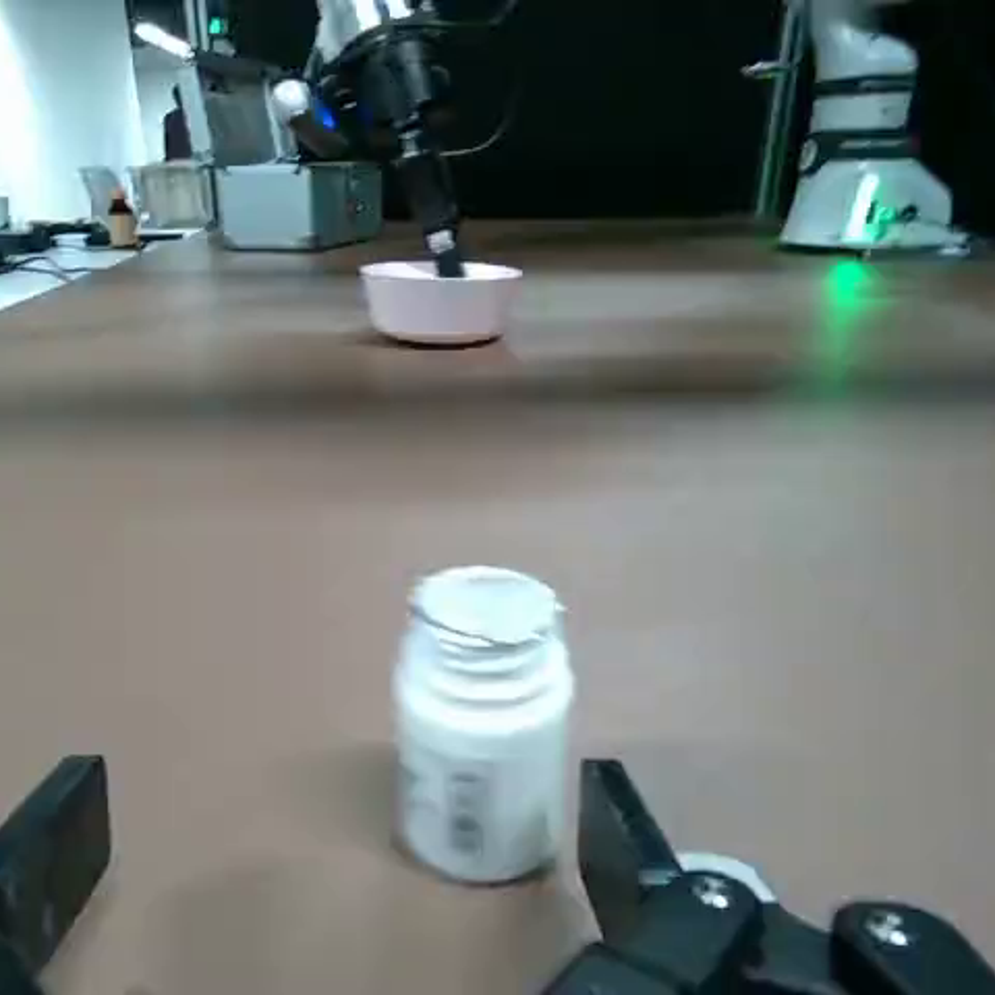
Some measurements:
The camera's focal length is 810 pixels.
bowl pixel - (442, 301)
